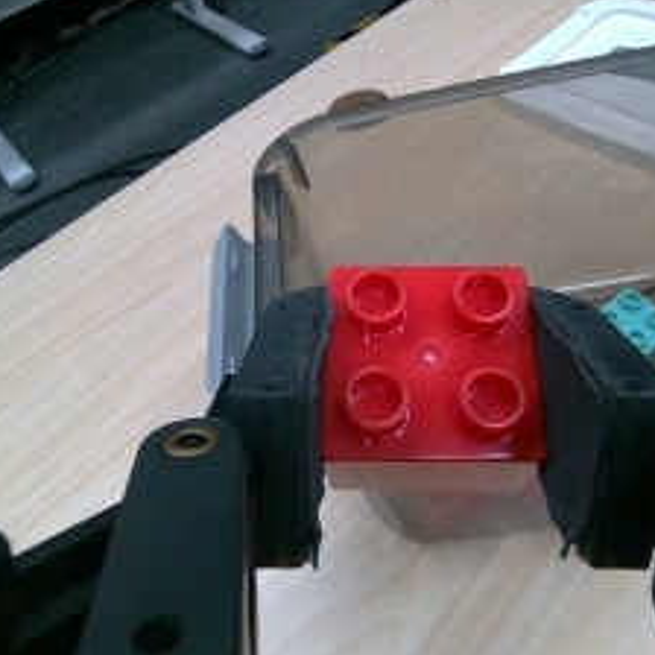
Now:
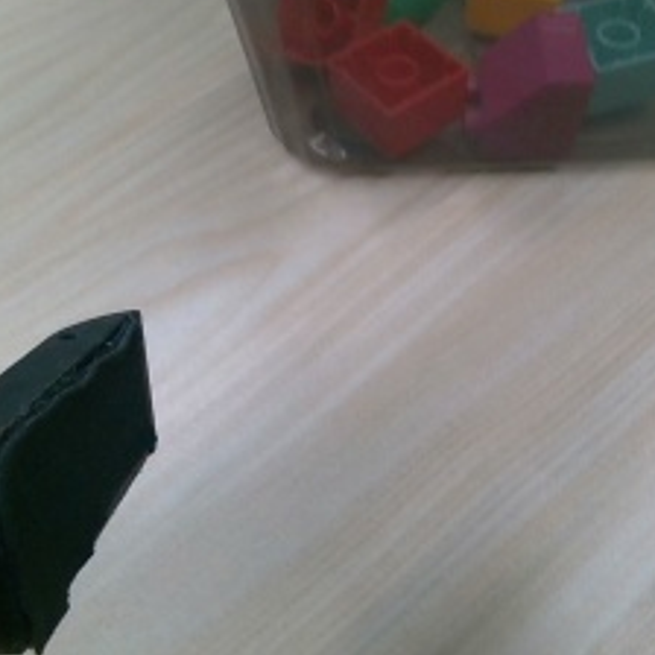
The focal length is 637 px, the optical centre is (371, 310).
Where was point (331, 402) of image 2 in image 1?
out of view
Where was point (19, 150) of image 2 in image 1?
hidden
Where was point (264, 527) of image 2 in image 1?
out of view
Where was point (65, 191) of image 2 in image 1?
hidden
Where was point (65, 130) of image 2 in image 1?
hidden
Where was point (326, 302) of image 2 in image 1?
out of view
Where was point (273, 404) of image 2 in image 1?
out of view
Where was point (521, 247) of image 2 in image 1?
[576, 592]
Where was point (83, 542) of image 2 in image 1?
on the gripper
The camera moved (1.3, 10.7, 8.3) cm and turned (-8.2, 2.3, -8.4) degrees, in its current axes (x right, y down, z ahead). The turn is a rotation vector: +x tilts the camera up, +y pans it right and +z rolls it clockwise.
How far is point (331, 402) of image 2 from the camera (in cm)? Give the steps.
Same point in image 1: out of view, so can't triangulate
Depth by eye ≈ 16.9 cm
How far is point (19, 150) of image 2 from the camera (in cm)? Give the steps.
Same point in image 1: hidden, so can't triangulate
Depth by eye ≈ 22.3 cm
